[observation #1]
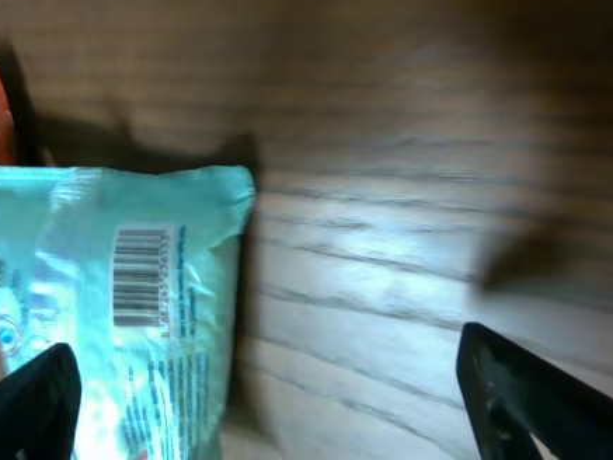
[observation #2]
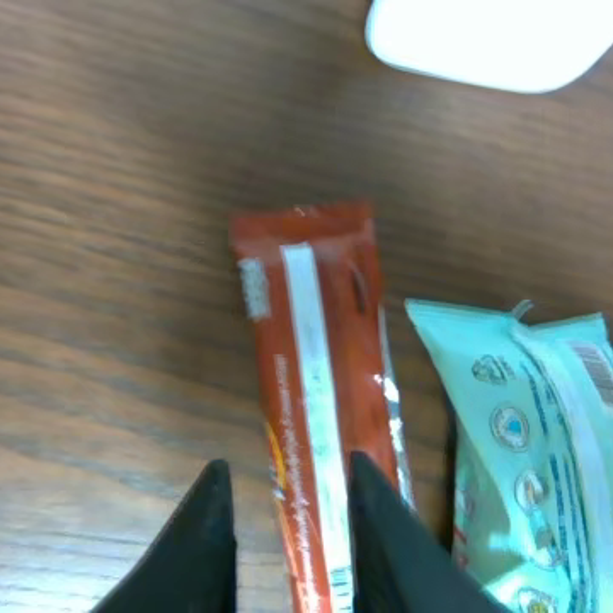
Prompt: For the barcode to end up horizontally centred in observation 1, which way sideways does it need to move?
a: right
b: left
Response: a

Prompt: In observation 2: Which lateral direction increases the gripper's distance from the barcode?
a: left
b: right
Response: a

